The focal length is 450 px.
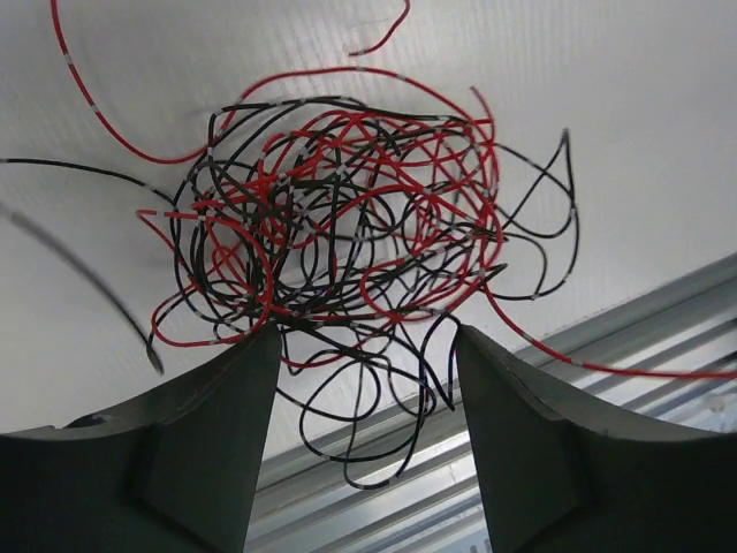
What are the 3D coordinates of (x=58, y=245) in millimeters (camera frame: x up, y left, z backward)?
(15, 117, -172)

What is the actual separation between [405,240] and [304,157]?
59mm

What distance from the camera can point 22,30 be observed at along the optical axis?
0.143 meters

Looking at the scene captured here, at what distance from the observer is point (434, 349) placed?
235 mm

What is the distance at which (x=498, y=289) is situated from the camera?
22.9 centimetres

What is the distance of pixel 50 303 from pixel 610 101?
0.258m

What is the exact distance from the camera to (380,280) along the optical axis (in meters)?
0.211

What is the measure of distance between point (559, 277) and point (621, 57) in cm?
10.6

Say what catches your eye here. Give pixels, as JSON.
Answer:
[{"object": "cables", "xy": [346, 207]}]

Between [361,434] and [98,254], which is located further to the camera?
[361,434]

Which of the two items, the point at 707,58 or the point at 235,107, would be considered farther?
the point at 707,58

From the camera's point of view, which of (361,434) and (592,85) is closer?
(592,85)

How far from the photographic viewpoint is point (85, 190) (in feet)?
0.546

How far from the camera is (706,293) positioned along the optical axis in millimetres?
269

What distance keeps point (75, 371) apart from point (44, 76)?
0.119 metres

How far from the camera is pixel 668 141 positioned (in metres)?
0.216

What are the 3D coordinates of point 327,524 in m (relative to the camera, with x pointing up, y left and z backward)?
(-0.147, 0.020, -0.273)

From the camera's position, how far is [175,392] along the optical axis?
3.46 inches
